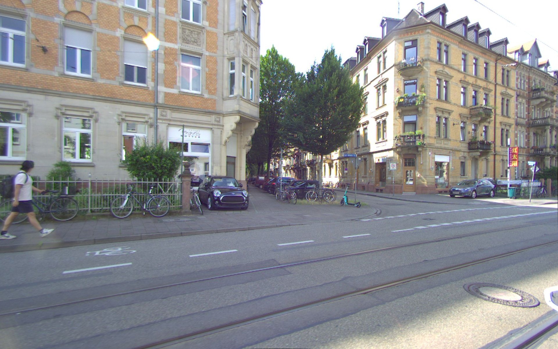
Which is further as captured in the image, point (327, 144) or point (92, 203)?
point (327, 144)

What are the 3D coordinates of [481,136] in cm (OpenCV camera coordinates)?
(2368, -455, 3386)

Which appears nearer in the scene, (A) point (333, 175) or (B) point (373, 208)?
(B) point (373, 208)

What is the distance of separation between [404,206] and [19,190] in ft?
49.4

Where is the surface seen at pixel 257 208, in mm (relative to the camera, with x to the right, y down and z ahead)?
(-1033, 1336, 12330)

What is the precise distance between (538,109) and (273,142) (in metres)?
38.0

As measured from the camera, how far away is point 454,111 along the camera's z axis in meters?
30.0

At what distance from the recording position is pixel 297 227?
28.2ft

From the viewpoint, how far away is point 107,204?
29.0 ft

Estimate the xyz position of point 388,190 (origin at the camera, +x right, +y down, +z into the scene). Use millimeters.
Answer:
(10795, 1315, 28798)

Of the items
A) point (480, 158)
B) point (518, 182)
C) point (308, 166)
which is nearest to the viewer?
point (518, 182)

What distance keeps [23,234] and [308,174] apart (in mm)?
57861

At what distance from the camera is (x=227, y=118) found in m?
17.1

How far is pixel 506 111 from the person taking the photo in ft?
117

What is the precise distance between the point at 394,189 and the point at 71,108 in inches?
1028

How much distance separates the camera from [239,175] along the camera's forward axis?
63.2ft

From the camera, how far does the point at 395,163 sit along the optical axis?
28.4 metres

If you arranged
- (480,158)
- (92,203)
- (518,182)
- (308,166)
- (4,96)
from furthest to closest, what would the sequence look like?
1. (308,166)
2. (480,158)
3. (518,182)
4. (4,96)
5. (92,203)

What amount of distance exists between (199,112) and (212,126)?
1034 mm

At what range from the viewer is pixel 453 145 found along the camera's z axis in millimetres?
29751

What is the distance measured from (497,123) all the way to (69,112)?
4194 cm

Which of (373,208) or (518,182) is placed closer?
(373,208)

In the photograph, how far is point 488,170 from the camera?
33812 millimetres
